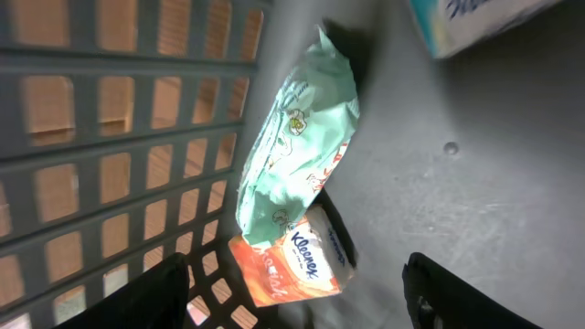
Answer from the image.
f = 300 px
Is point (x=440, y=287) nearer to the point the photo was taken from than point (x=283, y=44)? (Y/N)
Y.
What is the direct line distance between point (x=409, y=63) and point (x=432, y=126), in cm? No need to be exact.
3cm.
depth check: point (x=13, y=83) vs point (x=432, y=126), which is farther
Point (x=432, y=126).
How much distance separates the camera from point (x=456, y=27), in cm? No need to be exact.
11cm.
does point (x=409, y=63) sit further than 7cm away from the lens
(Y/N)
Y.
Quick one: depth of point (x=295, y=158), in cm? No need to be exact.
14cm.
